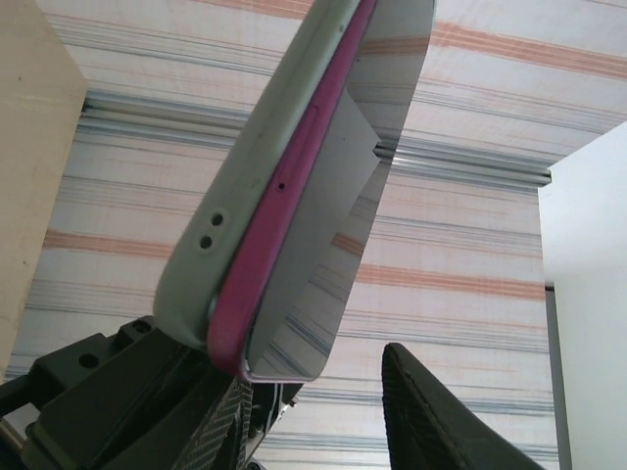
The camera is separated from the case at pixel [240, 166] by 72 mm.
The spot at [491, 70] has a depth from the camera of 566 mm.
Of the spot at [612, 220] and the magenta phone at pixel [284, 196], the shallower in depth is the magenta phone at pixel [284, 196].
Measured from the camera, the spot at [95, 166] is 706 mm away.
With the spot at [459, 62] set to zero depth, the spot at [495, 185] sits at 276 mm.
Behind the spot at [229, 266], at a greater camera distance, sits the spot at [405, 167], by 734 mm.
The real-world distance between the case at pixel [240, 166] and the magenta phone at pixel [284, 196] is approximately 10 mm.
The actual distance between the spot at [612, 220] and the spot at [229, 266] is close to 1621 mm.
